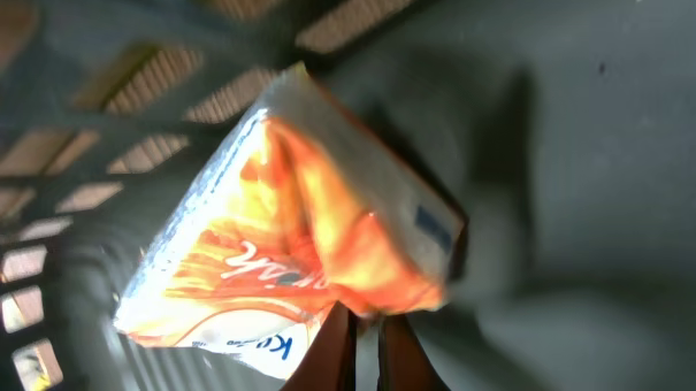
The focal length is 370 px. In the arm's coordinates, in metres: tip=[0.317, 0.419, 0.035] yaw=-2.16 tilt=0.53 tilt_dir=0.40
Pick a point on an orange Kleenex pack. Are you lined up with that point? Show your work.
Orange Kleenex pack: pixel (311, 225)
Where the gripper would land: (385, 296)
Error right in the picture ≈ 0.000 m
Error up in the picture ≈ 0.030 m
Picture right, in the arm's axes = (cos(yaw), sin(yaw)) = (cos(-2.16), sin(-2.16)) = (-0.556, -0.831)
Picture up, in the arm's axes = (-sin(yaw), cos(yaw)) = (0.831, -0.556)
Move = error right · picture right + error up · picture up = 0.000 · (-0.556, -0.831) + 0.030 · (0.831, -0.556) = (0.025, -0.017) m
New position = tip + move = (0.317, 0.419) + (0.025, -0.017) = (0.342, 0.402) m
Length of the move = √(0.025² + (-0.017)²) = 0.030 m
Lined up (within 0.02 m)? 0.030 ≥ 0.02, so no
